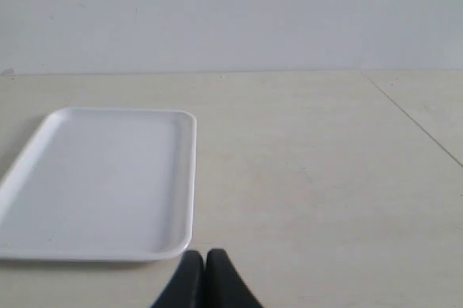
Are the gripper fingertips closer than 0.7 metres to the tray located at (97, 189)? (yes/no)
Yes.
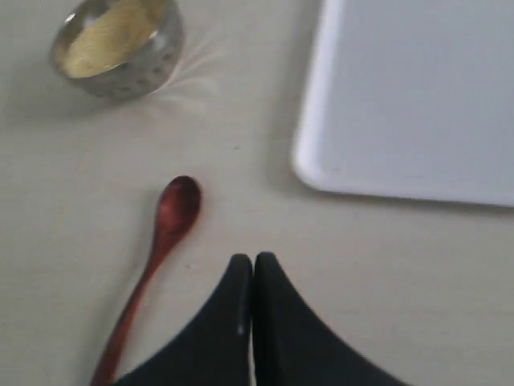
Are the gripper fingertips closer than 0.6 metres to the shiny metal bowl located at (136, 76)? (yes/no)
Yes.
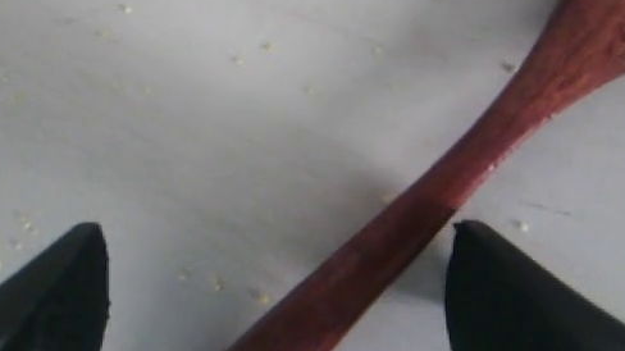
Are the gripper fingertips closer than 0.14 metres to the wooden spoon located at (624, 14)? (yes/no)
Yes.
